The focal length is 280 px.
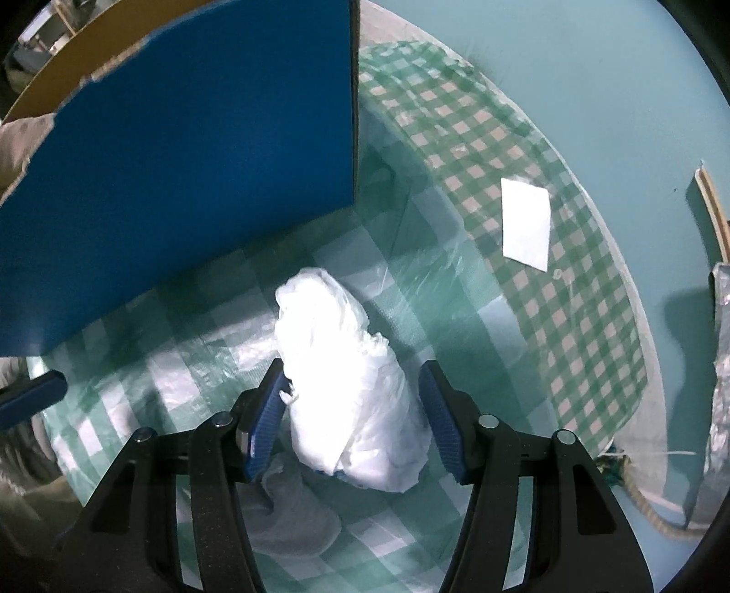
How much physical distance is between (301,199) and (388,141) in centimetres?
7.0

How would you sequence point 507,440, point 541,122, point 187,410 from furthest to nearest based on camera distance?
point 541,122 → point 187,410 → point 507,440

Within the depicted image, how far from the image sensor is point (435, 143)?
51.9cm

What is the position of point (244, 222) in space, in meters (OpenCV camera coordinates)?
(-0.047, -0.031, 0.112)

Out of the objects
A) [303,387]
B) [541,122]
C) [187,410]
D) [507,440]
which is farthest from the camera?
[541,122]

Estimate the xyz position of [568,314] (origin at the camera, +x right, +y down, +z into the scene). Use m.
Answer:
(0.450, 0.041, 0.465)

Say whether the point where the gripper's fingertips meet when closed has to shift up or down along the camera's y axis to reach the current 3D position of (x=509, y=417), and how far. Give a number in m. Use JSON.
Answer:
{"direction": "down", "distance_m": 0.030}

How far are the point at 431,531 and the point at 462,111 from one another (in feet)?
2.421

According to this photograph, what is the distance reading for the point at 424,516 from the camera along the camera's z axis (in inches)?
4.68

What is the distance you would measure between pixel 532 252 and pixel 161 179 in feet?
1.879

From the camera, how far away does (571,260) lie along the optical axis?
463 millimetres

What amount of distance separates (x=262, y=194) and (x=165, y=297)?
0.090 m

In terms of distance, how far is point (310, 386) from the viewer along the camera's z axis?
9.2 centimetres

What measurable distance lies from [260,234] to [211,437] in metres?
0.096

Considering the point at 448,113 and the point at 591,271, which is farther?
the point at 448,113

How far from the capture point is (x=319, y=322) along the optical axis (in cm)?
9.9

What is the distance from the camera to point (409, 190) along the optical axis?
140mm

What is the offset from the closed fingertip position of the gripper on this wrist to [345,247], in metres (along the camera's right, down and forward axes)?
(-0.005, -0.060, 0.007)

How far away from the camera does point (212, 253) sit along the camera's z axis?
0.418 feet

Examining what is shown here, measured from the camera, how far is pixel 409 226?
13.7 cm

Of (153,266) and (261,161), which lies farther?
(153,266)

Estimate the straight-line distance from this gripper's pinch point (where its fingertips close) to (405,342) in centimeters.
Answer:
2.7

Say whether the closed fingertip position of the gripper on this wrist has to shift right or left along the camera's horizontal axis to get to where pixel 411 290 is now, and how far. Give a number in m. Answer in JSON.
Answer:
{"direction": "right", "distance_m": 0.027}

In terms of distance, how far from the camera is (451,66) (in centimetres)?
50.5

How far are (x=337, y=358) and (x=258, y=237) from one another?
7.7cm

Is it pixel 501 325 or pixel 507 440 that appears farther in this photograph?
pixel 501 325

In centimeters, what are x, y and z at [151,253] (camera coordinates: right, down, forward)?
(-8.7, -1.8, 9.7)
